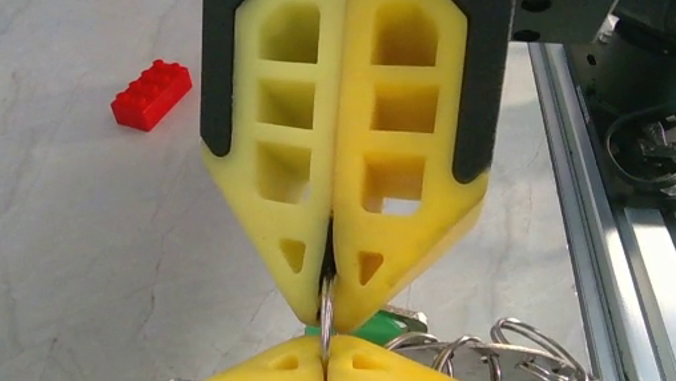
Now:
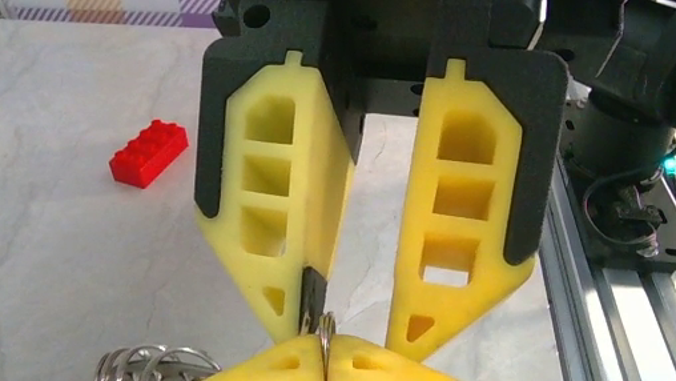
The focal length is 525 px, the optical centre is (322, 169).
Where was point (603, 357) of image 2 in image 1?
[623, 297]
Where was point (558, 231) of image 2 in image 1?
[577, 169]
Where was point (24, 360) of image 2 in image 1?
[34, 304]
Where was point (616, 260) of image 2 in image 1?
[639, 199]
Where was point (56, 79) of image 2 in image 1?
[52, 20]
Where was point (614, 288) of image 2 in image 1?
[635, 227]
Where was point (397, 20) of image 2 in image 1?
moved
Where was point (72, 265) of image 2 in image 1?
[78, 210]
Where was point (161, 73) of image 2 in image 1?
[161, 12]
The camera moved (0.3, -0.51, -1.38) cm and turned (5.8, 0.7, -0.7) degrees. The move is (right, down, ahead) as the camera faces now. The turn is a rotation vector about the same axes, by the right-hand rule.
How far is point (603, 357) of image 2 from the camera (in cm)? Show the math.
Same point in image 1: (623, 297)
Lens distortion: small
Corrected for the turn = (623, 297) rotated by (-5.8, -0.7, 0.7) degrees = (622, 358)
Shift in x = 622 − 603 = 19 px
Pixels from centre = 622 − 322 = 300 px
Depth = (focal length × move right − pixels from centre × move ahead) ÷ shift = (525 × 0.3 − 300 × (-1.38)) ÷ 19 = (157.5 − (-414)) ÷ 19 = 571.5 ÷ 19 = 30.1 cm
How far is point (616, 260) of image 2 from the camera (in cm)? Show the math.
Same point in image 1: (639, 199)
Lens distortion: small
Corrected for the turn = (639, 199) rotated by (-5.8, -0.7, 0.7) degrees = (633, 256)
Shift in x = 633 − 616 = 17 px
Pixels from centre = 633 − 322 = 311 px
Depth = (focal length × move right − pixels from centre × move ahead) ÷ shift = (525 × 0.3 − 311 × (-1.38)) ÷ 17 = (157.5 − (-429.18)) ÷ 17 = 586.68 ÷ 17 = 34.5 cm
